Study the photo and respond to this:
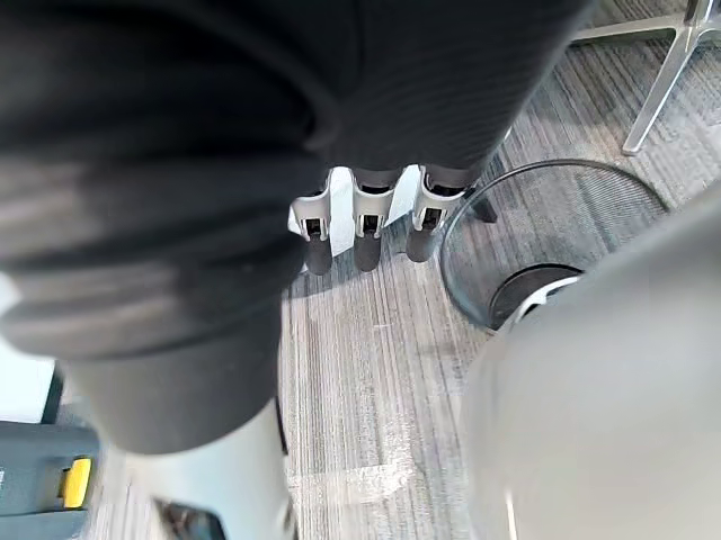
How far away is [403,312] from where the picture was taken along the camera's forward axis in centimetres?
68.5

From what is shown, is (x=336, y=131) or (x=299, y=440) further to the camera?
(x=299, y=440)

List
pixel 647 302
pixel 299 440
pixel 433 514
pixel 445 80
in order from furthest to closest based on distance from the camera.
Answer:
pixel 299 440, pixel 433 514, pixel 647 302, pixel 445 80

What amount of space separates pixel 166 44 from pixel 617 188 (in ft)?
2.304

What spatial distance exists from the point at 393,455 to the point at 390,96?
65.2 cm

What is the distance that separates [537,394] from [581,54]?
0.788 m

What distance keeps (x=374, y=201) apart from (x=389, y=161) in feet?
0.159

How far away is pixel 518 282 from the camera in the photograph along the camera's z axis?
22.17 inches

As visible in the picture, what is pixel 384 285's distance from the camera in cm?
72.7

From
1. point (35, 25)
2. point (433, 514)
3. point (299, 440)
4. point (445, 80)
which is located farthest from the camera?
point (299, 440)

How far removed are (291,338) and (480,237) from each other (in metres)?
0.484

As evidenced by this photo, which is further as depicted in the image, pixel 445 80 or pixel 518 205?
pixel 518 205

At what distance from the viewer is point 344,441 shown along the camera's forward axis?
2.197 feet

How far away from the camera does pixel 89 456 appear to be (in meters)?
0.948

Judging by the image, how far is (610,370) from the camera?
0.136 metres

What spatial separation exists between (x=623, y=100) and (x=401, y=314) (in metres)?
0.545

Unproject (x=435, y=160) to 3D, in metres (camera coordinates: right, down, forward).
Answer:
(0.019, -0.028, 0.076)

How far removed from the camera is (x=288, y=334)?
2.730 ft

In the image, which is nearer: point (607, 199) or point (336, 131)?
point (336, 131)

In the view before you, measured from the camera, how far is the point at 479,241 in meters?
0.657

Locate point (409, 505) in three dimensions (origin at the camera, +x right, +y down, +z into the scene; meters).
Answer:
(0.098, 0.373, 0.568)

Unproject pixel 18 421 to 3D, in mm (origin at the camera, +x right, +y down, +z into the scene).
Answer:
(-858, 357, 859)

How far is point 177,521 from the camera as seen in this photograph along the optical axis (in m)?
0.060
